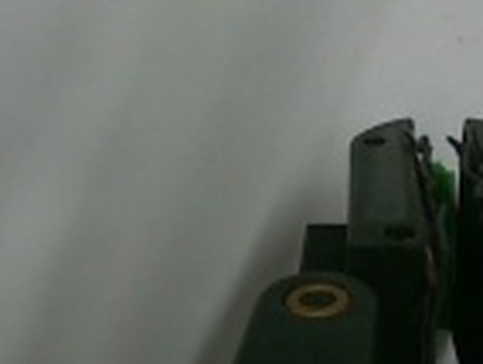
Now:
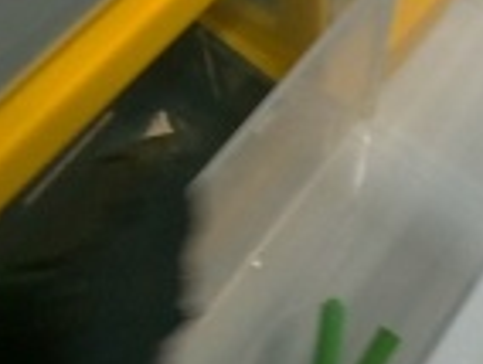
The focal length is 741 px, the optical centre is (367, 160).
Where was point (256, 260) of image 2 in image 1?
out of view
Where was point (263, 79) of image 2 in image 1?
out of view
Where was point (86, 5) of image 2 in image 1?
out of view
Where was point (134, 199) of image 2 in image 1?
on the gripper
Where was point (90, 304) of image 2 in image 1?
on the gripper
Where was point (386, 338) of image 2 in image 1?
out of view
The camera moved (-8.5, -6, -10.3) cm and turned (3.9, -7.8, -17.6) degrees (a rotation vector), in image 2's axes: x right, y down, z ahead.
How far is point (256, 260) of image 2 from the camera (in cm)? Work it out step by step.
Same point in image 1: out of view, so can't triangulate
Depth ≈ 23.2 cm
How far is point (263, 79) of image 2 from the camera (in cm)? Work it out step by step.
Same point in image 1: out of view, so can't triangulate
Depth ≈ 23.4 cm
